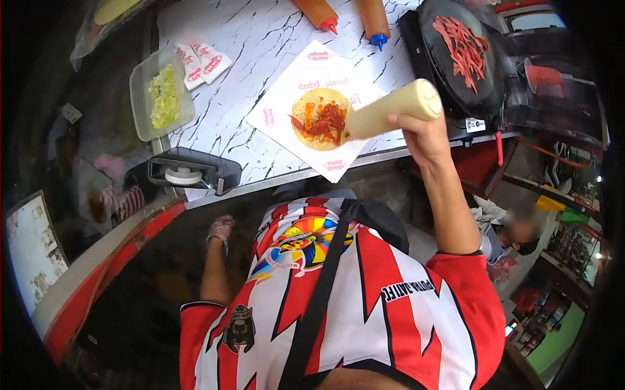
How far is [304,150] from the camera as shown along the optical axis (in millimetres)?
440

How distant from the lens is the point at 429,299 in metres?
0.195

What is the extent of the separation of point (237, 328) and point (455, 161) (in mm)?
1030

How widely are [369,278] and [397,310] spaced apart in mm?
62

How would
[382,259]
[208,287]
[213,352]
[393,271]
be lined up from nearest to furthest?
[213,352] → [393,271] → [382,259] → [208,287]

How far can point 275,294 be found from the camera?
0.800ft

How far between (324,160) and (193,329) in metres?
0.445

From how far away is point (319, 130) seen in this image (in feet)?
1.380

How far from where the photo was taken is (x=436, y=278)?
0.229 meters

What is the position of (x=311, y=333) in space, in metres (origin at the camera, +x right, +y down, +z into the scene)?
(0.002, 0.153, 0.186)

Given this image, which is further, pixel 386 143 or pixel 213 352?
pixel 386 143

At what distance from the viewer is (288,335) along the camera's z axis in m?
0.184

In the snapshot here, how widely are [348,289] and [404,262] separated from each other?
0.345ft

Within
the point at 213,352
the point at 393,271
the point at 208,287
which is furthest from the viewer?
the point at 208,287

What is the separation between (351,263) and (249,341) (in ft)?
0.587

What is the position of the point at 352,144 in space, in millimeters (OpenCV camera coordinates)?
(96, -122, 444)

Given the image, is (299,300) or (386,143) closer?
(299,300)

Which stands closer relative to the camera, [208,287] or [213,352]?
[213,352]

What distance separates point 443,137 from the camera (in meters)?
0.229

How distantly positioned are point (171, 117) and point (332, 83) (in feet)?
1.296

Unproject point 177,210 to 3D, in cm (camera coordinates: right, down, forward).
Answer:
(-32.1, 3.3, 40.7)

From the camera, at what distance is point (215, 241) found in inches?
22.78

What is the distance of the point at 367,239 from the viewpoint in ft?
1.090
